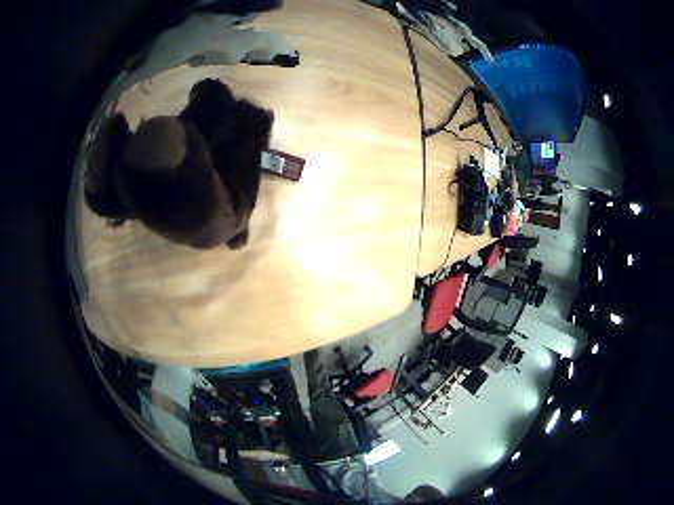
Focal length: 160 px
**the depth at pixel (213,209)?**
66 mm

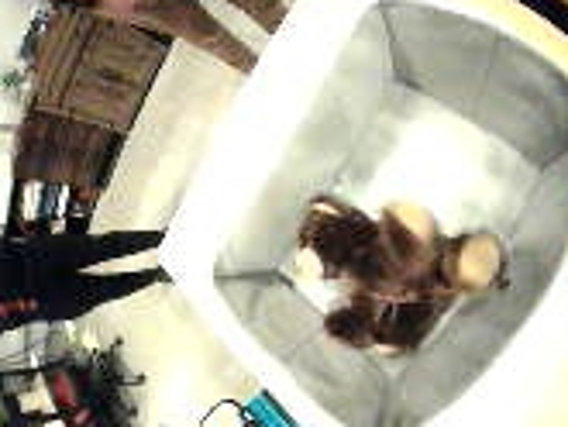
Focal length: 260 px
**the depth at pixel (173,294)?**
1504 mm

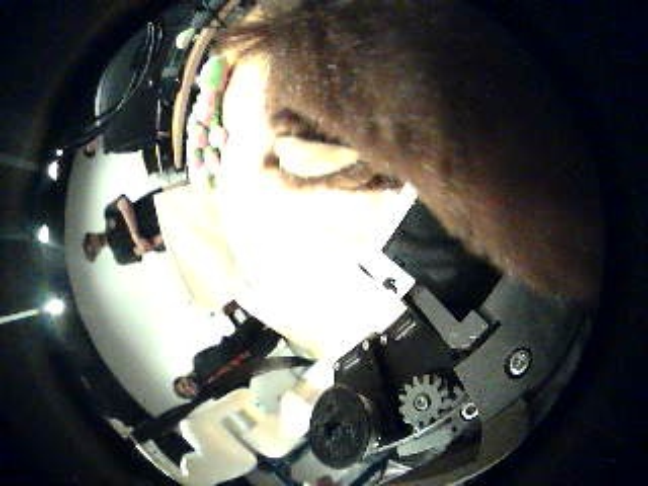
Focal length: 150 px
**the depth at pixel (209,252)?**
331 mm

